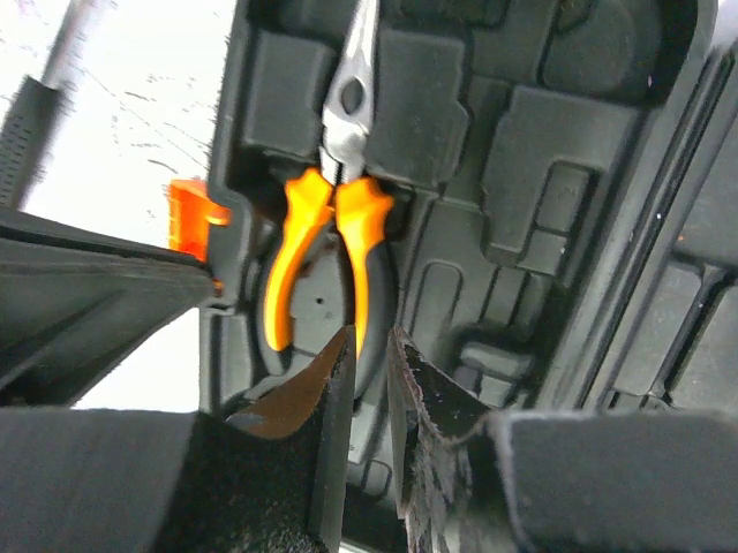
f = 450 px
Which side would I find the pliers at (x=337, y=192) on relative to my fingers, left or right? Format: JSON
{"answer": "left"}

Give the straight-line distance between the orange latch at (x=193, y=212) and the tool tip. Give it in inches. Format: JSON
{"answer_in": 4}

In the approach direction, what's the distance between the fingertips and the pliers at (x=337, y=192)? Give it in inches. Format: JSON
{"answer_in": 2}

